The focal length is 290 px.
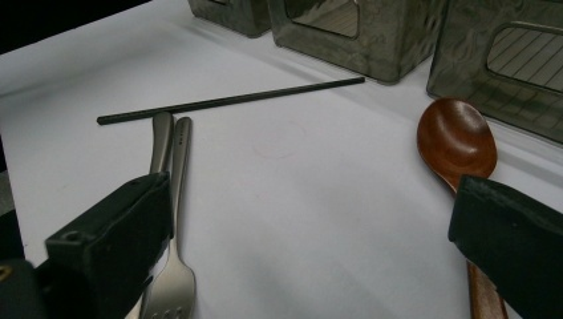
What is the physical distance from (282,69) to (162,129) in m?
0.123

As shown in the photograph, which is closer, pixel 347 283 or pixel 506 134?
pixel 347 283

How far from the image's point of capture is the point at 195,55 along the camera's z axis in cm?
33.2

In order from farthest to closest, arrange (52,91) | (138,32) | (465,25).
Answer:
(138,32)
(52,91)
(465,25)

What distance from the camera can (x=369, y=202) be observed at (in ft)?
0.529

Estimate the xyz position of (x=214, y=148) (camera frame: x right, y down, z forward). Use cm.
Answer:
(-5.0, -0.8, 21.5)

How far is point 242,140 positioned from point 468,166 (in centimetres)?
14.5

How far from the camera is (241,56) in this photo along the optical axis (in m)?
0.309

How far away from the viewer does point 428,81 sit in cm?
21.1

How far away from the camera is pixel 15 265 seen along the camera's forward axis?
51mm

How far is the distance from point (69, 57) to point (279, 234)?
0.412 metres

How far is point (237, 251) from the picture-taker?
0.154 m

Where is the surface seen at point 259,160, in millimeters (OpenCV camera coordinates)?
(-15, 1, 199)

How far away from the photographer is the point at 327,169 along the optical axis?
18.3 cm

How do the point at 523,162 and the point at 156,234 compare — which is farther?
the point at 523,162

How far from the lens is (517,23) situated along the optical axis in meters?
0.151

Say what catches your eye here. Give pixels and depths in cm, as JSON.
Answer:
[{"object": "spoon", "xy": [458, 140], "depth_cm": 16.6}, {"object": "fork", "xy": [174, 265], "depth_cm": 15.3}]
